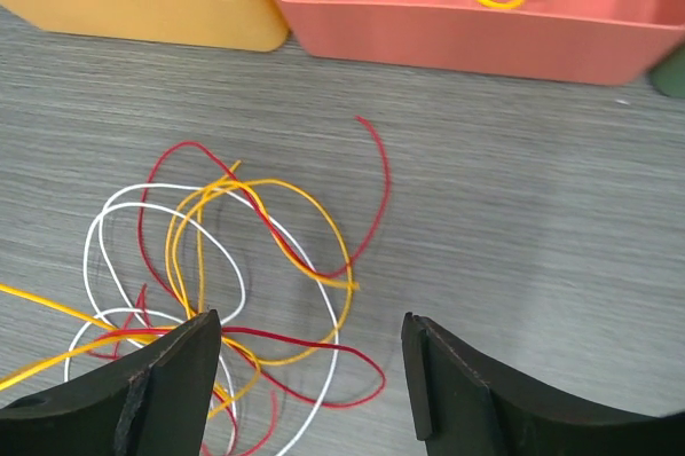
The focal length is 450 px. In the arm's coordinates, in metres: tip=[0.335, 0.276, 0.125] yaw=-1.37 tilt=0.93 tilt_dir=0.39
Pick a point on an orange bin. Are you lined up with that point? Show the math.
Orange bin: pixel (574, 40)
Where the gripper would land if lowered vertically: (360, 313)
Gap right in the image ≈ 0.099 m
Gap up in the image ≈ 0.119 m
Image right, in the arm's axes = (cos(yaw), sin(yaw)) = (cos(-1.37), sin(-1.37)) = (0.199, -0.980)
Image up, in the arm's axes = (-sin(yaw), cos(yaw)) = (0.980, 0.199)
Move = gap right × image right + gap up × image up = 0.099 × (0.199, -0.980) + 0.119 × (0.980, 0.199) = (0.136, -0.073) m
New position = tip + move = (0.335, 0.276) + (0.136, -0.073) = (0.471, 0.203) m
Length of the move = √(0.136² + (-0.073)²) = 0.154 m
Lined up (within 0.02 m)? 0.154 ≥ 0.02, so no
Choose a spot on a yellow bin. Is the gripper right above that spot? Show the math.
Yellow bin: pixel (253, 25)
Where the gripper would land if lowered vertically: (360, 313)
Gap right in the image ≈ -0.050 m
Gap up in the image ≈ 0.150 m
Image right, in the arm's axes = (cos(yaw), sin(yaw)) = (cos(-1.37), sin(-1.37)) = (0.199, -0.980)
Image up, in the arm's axes = (-sin(yaw), cos(yaw)) = (0.980, 0.199)
Move = gap right × image right + gap up × image up = -0.050 × (0.199, -0.980) + 0.150 × (0.980, 0.199) = (0.137, 0.079) m
New position = tip + move = (0.335, 0.276) + (0.137, 0.079) = (0.472, 0.355) m
Length of the move = √(0.137² + 0.079²) = 0.158 m
Lined up (within 0.02 m)? 0.158 ≥ 0.02, so no
